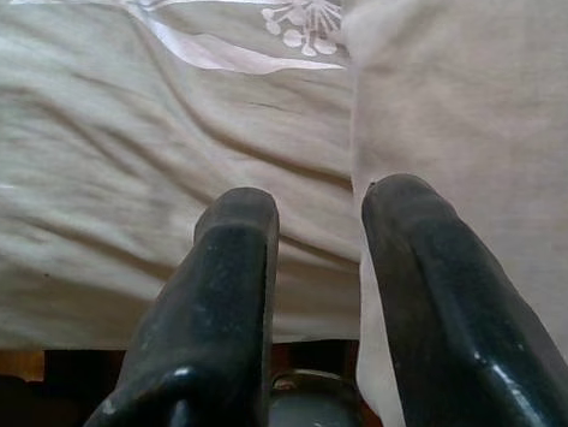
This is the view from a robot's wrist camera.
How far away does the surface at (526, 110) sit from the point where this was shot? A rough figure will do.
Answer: 0.13 metres.
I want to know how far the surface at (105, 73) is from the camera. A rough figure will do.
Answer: 0.22 metres.
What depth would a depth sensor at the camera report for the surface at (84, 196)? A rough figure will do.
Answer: 0.22 metres.
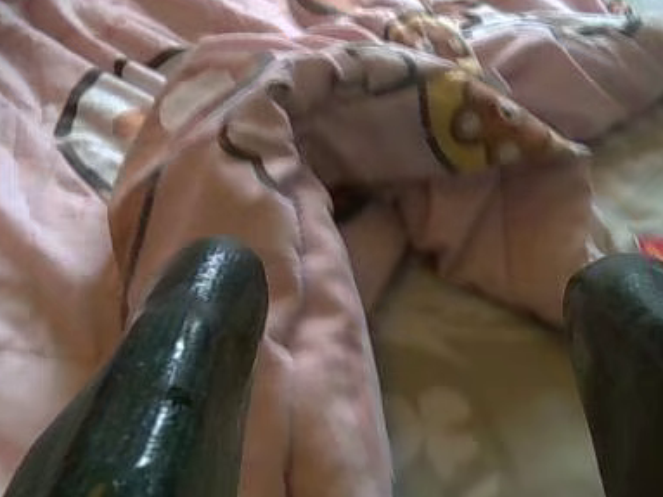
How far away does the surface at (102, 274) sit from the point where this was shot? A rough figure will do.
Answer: 0.31 metres.
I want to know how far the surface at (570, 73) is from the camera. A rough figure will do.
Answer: 0.41 metres.
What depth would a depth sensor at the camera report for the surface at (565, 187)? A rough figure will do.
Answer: 0.31 metres.
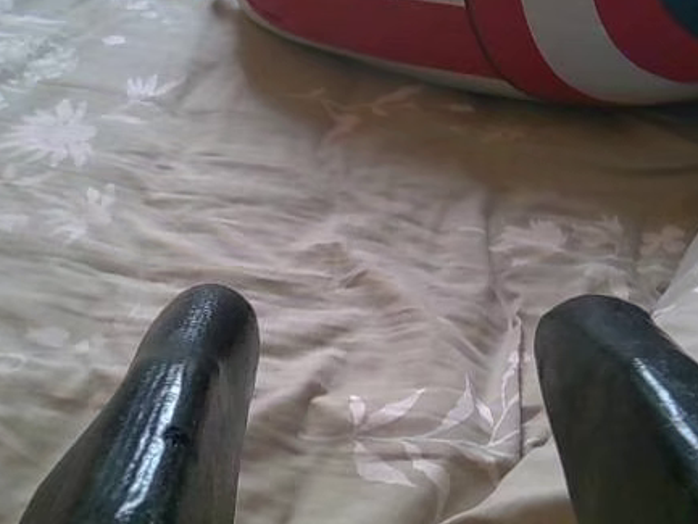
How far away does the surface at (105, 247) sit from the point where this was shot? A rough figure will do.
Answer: 0.43 metres.
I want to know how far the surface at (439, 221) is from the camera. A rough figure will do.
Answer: 0.49 metres.
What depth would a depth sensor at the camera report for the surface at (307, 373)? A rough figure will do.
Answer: 0.38 metres.
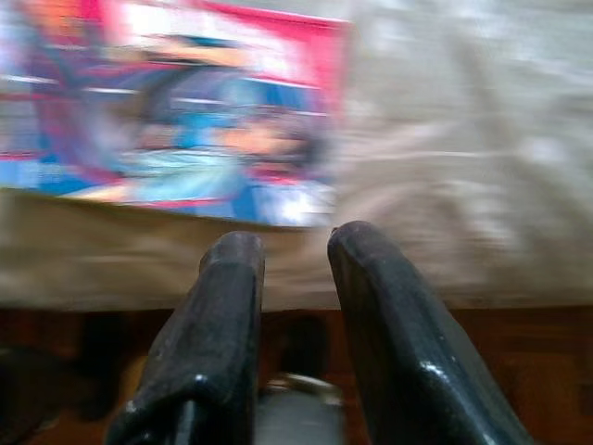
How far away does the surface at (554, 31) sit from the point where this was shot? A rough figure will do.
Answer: 0.22 metres.
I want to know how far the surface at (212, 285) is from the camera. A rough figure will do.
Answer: 0.07 metres.
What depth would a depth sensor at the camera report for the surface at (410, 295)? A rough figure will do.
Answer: 0.06 metres.
